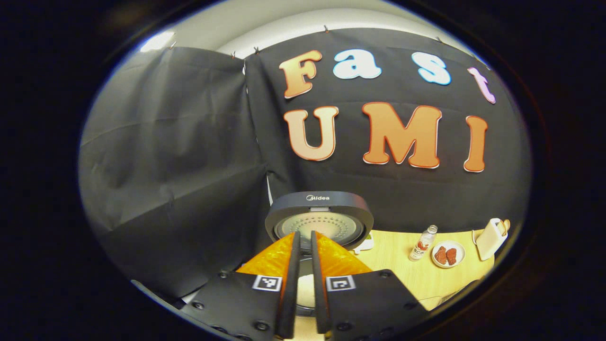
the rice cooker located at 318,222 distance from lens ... 0.28 meters
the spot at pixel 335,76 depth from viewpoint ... 0.58 meters
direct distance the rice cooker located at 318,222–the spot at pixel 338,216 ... 0.05 meters
